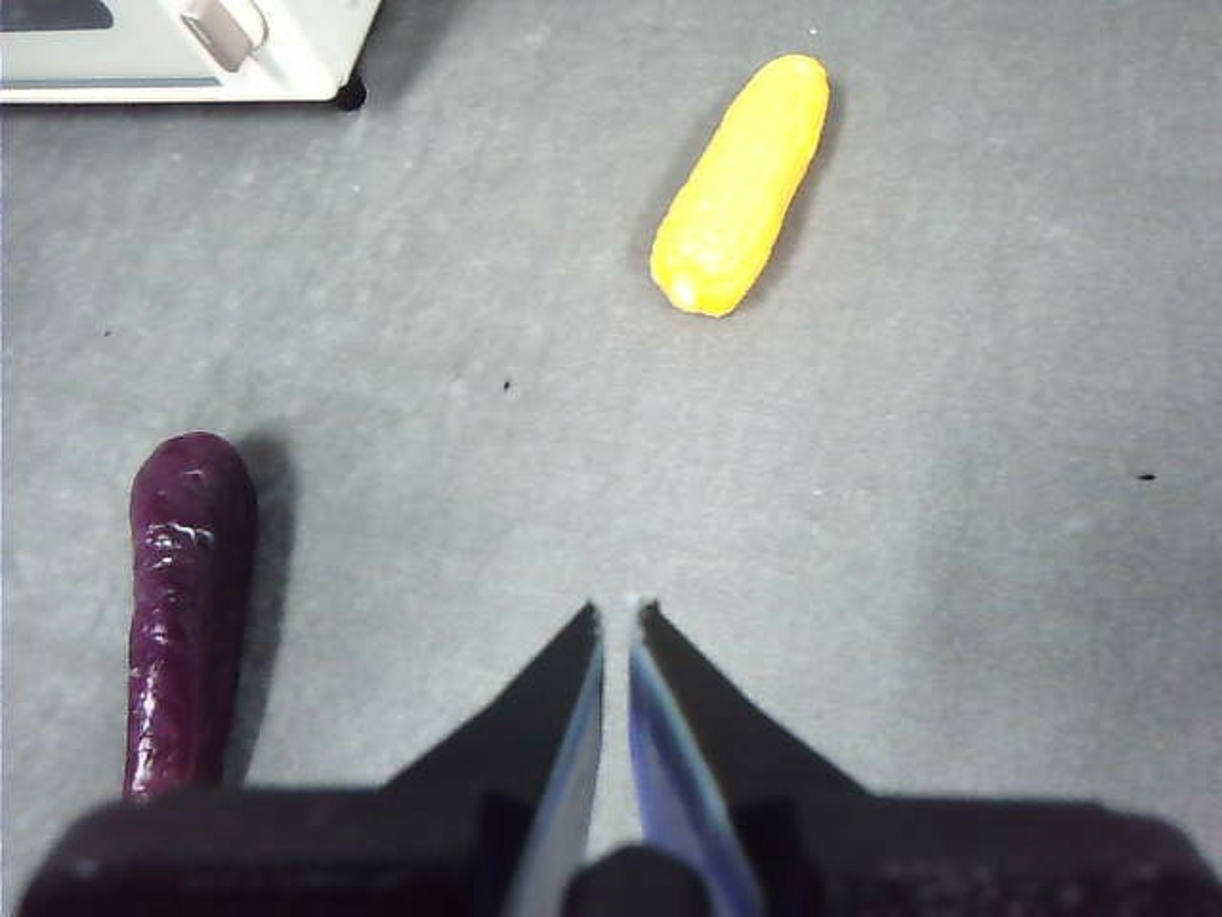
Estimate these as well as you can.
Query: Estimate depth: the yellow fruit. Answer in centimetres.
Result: approx. 33.9 centimetres
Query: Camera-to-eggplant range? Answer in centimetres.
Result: approx. 31.4 centimetres
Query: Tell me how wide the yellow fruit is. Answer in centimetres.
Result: approx. 4.2 centimetres
